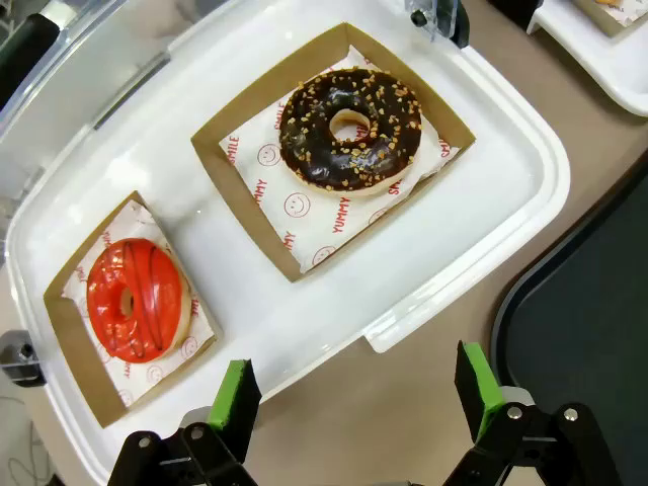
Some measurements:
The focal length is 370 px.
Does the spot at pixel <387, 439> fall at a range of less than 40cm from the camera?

yes

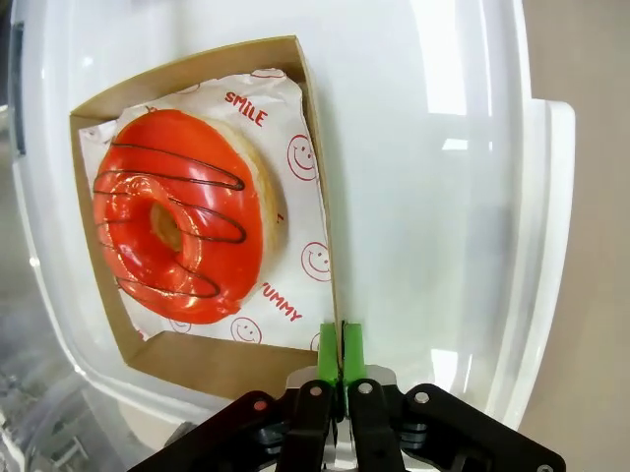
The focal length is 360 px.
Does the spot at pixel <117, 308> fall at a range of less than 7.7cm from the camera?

no

